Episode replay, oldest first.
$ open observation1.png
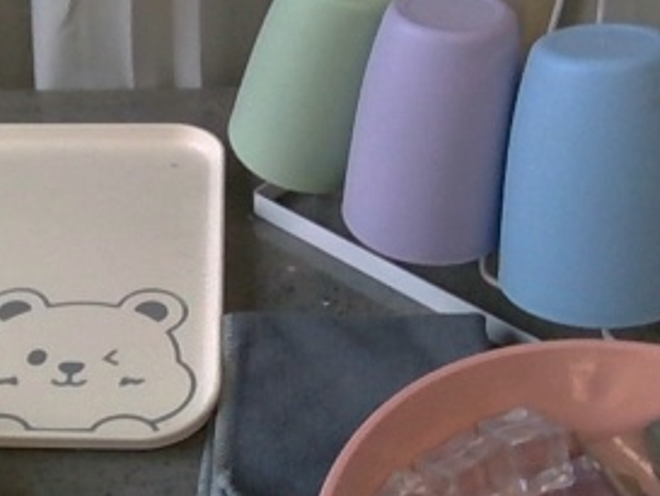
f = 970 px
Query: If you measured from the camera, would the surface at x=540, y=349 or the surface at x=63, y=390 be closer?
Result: The surface at x=540, y=349
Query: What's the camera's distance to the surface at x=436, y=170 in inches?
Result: 16.2 in
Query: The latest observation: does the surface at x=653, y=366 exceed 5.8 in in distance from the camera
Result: Yes
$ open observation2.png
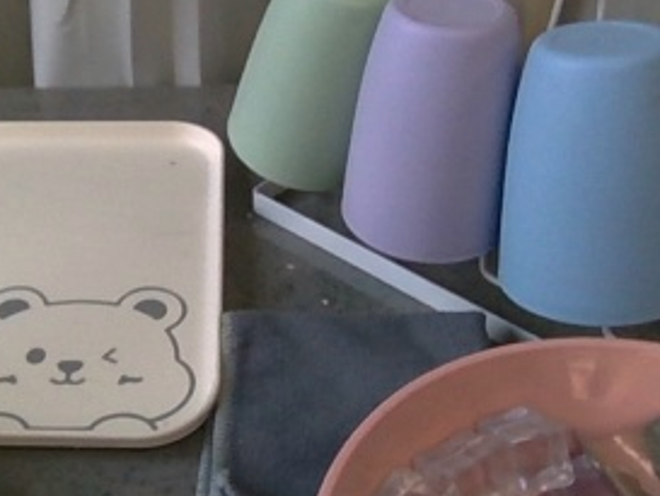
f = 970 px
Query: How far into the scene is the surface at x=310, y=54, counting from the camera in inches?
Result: 17.1 in
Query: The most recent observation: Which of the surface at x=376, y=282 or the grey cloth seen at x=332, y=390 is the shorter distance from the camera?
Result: The grey cloth seen at x=332, y=390
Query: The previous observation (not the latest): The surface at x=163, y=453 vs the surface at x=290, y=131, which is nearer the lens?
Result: The surface at x=163, y=453
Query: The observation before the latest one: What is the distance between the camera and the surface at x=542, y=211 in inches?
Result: 15.4 in
